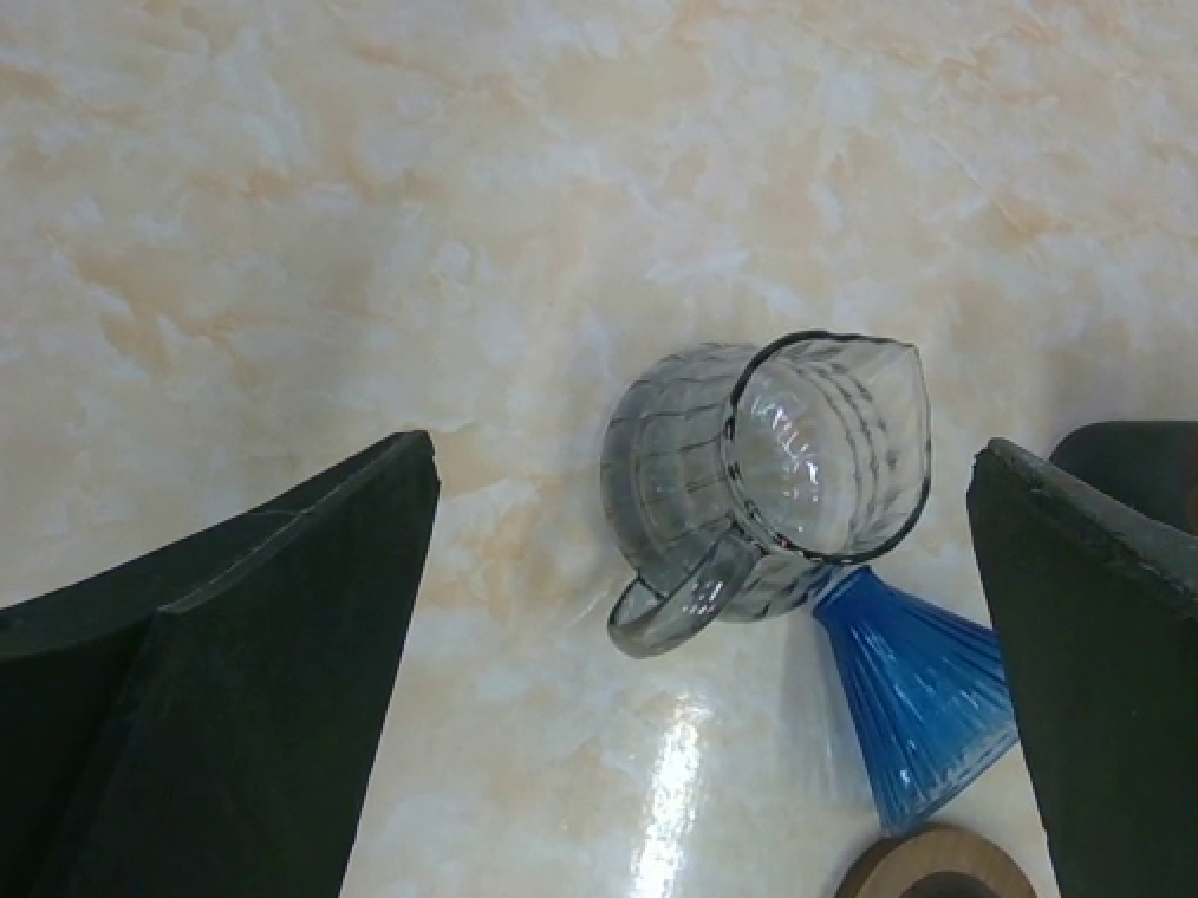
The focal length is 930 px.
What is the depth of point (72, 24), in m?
0.336
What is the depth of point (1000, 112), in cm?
50.3
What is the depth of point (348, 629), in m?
0.115
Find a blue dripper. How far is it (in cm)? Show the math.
Position in the image: (922, 672)
Edge pixels: (893, 589), (958, 792)
Span in the image = √((958 − 893)² + (792 − 589)²) = 213 px
Real span ≈ 7.6 cm
Distance = focal length × real span / span in the image = 930 × 7.6 / 213 = 33.2 cm
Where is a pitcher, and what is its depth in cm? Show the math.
Position in the image: (806, 459)
Edge pixels: (605, 509), (926, 468)
Span in the image = √((926 − 605)² + (509 − 468)²) = 324 px
Real span ≈ 11.7 cm
Distance = focal length × real span / span in the image = 930 × 11.7 / 324 = 33.6 cm
